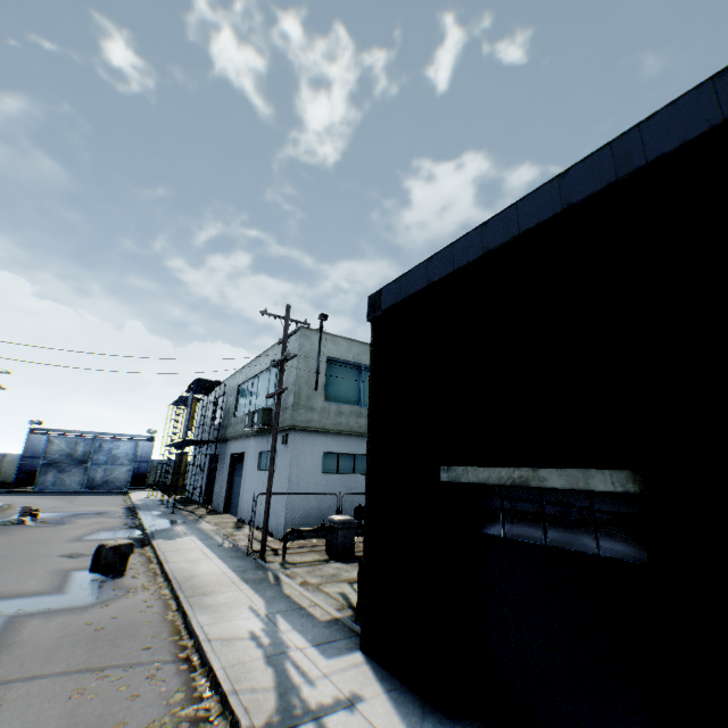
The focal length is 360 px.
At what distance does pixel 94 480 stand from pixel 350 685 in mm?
45719

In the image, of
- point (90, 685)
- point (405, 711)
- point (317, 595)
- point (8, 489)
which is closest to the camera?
point (405, 711)

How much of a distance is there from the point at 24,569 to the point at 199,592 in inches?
263

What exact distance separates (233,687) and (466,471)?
4.73m

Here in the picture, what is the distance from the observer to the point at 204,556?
42.4 ft

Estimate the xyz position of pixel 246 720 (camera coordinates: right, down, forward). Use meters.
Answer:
(-1.53, 4.63, 4.72)

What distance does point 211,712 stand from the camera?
5.12 m

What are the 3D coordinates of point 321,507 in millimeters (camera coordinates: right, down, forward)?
(-2001, 6751, 17078)

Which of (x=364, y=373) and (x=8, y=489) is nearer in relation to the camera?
(x=364, y=373)

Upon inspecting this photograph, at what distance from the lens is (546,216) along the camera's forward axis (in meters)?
3.49

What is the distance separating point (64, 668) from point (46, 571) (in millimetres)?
7118

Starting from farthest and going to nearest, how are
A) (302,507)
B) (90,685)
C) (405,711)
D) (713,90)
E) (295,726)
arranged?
(302,507) > (90,685) > (405,711) > (295,726) > (713,90)

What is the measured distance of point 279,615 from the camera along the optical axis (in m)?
8.07

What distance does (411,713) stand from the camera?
4984mm

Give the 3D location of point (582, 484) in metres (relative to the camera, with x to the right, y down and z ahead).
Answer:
(2.43, 1.33, 4.04)

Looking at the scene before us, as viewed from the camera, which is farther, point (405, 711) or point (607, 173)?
point (405, 711)

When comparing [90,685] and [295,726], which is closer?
[295,726]

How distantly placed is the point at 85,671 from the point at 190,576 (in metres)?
4.79

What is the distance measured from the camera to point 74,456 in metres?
39.3

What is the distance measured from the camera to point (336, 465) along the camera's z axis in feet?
59.5

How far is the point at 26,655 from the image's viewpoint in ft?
21.1

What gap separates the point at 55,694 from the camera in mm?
5418

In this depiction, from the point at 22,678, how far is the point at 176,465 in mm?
22743
